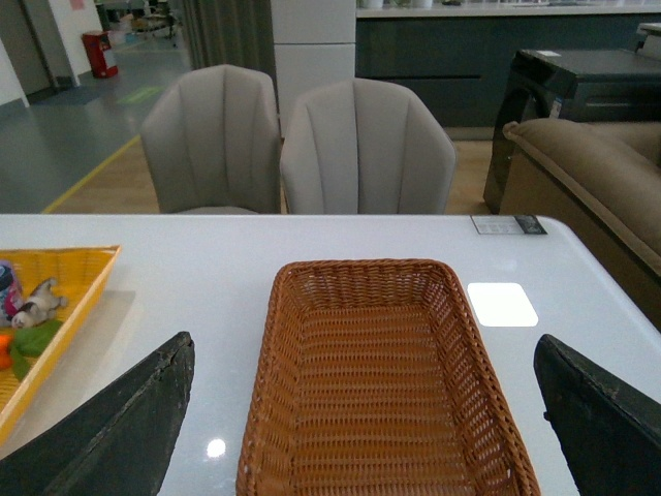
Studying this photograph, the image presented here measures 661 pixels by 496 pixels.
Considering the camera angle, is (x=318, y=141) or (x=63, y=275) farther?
(x=318, y=141)

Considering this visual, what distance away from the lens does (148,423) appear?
78mm

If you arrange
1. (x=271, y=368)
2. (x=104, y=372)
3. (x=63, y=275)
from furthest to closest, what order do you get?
(x=63, y=275), (x=104, y=372), (x=271, y=368)

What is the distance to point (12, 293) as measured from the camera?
55.9 centimetres

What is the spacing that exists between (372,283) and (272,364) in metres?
0.200

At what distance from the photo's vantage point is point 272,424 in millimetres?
391

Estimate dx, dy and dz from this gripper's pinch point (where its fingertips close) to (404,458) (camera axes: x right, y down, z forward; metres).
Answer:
(0.065, 0.179, 0.301)

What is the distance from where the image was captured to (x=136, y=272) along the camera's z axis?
676 millimetres

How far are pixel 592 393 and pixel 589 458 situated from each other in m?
0.013

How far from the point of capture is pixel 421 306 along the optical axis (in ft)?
1.907

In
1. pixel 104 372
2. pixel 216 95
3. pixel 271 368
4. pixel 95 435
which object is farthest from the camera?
pixel 216 95

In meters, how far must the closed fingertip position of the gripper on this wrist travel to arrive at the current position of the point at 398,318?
0.477

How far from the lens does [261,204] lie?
1.374 m

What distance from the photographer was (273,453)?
0.377 m

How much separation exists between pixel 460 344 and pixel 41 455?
461 mm

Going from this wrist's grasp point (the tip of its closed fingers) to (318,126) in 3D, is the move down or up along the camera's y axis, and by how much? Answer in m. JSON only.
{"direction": "up", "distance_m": 0.350}

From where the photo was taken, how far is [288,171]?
3.353 feet

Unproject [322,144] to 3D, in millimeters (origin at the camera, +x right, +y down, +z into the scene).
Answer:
(-21, -286, 1083)

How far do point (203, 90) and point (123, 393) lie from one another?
4.418 feet

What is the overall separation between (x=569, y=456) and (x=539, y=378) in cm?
1.7

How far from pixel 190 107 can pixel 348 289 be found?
99.6cm

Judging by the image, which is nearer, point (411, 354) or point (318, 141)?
point (411, 354)

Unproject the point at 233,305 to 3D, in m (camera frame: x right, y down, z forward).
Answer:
(-0.142, 0.077, 0.606)

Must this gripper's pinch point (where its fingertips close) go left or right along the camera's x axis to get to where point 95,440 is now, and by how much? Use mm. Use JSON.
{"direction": "left", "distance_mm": 45}

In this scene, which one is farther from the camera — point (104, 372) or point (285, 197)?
point (285, 197)

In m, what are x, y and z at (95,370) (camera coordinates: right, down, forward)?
(-0.292, 0.146, 0.507)

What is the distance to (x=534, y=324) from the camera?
1.889ft
